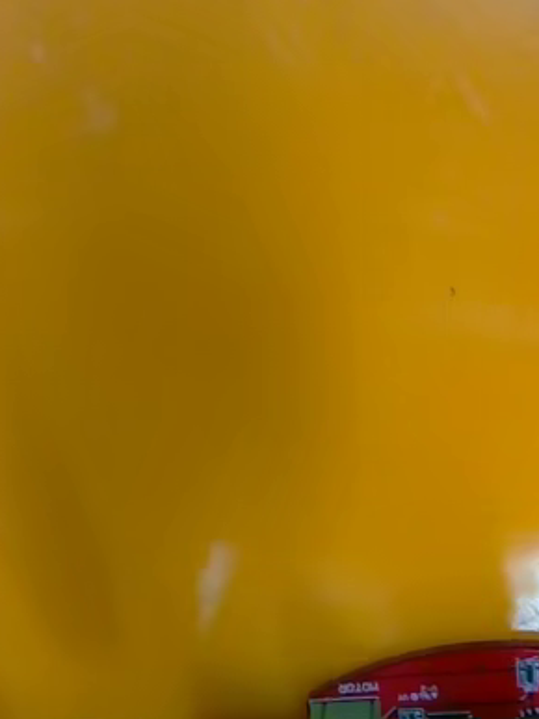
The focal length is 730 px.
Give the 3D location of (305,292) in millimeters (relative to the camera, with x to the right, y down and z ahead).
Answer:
(4, -8, 85)

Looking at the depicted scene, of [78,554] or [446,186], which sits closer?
[446,186]

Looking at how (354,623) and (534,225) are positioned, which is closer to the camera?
(534,225)

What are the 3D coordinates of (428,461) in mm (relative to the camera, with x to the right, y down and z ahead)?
(20, 13, 90)

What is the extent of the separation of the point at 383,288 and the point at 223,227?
1.9 cm

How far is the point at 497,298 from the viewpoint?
82mm

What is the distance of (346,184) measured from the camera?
8.0cm

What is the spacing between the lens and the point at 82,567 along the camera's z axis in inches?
4.01

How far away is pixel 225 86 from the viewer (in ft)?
0.255

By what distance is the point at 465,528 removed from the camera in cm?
9.3

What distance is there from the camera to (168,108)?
0.079 meters

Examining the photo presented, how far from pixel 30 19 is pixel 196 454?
0.052 metres

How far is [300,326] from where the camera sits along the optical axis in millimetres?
86

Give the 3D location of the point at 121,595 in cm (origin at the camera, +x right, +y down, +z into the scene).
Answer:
(-2.1, 3.4, 10.3)

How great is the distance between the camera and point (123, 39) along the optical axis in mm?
77

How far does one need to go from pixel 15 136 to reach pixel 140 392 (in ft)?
0.105

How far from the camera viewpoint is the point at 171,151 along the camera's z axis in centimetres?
8.1

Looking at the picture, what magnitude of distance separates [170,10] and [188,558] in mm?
67

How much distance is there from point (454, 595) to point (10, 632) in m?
0.065

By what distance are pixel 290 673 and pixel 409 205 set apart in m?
0.069
